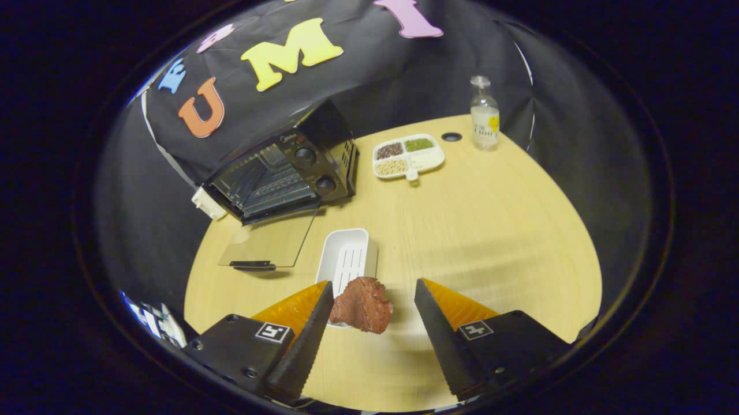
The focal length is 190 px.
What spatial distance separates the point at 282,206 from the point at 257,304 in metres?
0.261

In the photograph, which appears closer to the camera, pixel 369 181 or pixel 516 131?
pixel 369 181

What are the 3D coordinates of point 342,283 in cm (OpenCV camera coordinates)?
(-4.7, 12.1, 24.6)

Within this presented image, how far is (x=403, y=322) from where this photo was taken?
0.184m

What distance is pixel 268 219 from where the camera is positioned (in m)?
0.408

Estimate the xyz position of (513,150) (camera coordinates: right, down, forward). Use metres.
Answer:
(0.339, -0.169, 0.334)

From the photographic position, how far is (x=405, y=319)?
0.186m

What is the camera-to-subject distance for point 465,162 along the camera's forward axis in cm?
35.5

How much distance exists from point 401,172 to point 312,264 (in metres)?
0.267

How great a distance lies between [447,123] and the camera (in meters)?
0.491

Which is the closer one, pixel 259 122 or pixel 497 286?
pixel 497 286

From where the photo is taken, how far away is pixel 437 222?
279 mm

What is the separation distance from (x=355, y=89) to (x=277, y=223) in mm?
554

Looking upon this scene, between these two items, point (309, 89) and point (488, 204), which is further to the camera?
point (309, 89)

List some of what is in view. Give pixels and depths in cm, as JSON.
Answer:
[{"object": "bottle", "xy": [485, 114], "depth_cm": 27.8}, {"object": "white tray", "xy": [346, 259], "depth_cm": 27.4}, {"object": "snack dish", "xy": [409, 155], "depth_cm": 40.5}, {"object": "round wooden desk", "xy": [490, 230], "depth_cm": 23.2}, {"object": "toaster oven", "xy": [282, 172], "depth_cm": 49.7}]

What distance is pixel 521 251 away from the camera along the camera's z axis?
187 mm

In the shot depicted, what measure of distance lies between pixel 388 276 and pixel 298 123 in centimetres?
29.7

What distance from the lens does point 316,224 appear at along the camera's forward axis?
1.233 ft
